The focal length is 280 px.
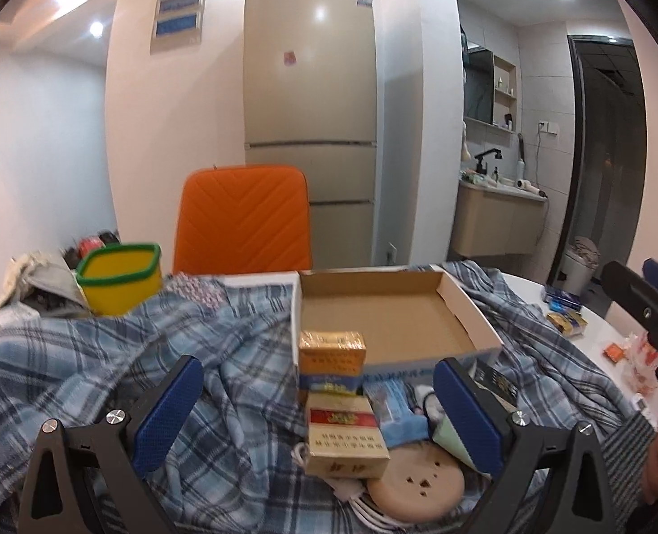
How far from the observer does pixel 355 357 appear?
207 millimetres

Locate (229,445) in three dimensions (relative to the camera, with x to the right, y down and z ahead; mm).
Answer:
(-84, 153, 190)

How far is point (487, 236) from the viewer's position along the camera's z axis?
139.4 centimetres

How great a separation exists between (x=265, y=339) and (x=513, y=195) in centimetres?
159.5

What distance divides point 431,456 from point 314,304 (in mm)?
262

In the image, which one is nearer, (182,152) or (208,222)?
(208,222)

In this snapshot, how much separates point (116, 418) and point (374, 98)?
114.9 cm

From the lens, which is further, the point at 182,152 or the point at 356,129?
the point at 182,152

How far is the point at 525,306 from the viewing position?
0.358 m

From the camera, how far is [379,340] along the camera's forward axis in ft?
1.077

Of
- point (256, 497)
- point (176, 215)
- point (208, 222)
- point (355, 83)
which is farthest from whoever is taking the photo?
point (176, 215)

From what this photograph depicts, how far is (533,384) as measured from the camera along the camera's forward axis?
23.8 centimetres

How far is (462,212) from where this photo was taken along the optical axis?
135.7 cm

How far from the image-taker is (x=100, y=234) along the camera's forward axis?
7.120ft

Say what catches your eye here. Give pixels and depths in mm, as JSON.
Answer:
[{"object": "blue tissue pack", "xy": [396, 412], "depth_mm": 194}, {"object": "orange chair", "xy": [243, 226], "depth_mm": 652}, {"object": "blue plaid shirt", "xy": [107, 374], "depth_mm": 125}, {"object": "round wooden disc", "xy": [421, 484], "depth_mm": 150}]

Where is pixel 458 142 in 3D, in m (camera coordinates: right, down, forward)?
(0.629, -0.607, 1.136)

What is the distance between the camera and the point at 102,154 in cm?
214.2

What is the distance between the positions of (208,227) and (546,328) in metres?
0.734
